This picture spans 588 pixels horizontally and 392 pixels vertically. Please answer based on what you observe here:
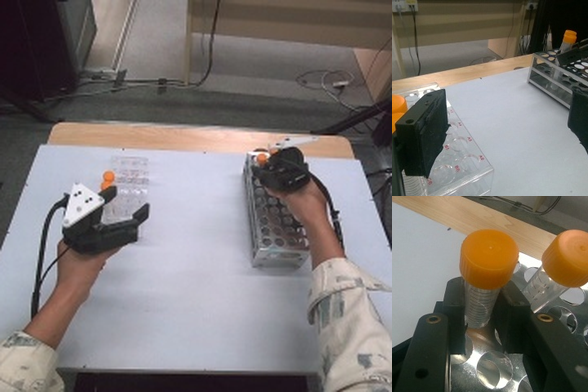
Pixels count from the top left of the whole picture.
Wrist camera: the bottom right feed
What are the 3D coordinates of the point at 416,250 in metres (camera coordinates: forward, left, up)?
(0.219, 0.095, 0.057)

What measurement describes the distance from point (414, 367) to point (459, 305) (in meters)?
0.03

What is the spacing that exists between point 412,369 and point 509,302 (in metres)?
0.05

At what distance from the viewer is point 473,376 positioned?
91mm

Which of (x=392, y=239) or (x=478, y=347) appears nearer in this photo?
(x=478, y=347)

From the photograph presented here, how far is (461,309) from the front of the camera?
7.5cm

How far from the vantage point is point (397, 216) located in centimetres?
24.5

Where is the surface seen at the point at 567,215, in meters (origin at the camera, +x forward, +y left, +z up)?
(1.457, -0.590, 0.611)

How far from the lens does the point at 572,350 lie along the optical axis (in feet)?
0.19

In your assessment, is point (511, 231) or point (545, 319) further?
point (511, 231)

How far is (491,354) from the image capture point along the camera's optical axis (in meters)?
0.10

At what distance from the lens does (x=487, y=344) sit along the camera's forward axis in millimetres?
98

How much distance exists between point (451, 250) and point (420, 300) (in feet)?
0.27

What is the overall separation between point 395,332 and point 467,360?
10.6 centimetres

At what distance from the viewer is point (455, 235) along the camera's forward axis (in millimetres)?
241

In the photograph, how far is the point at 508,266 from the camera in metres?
0.06

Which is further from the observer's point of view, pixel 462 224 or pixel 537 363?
pixel 462 224
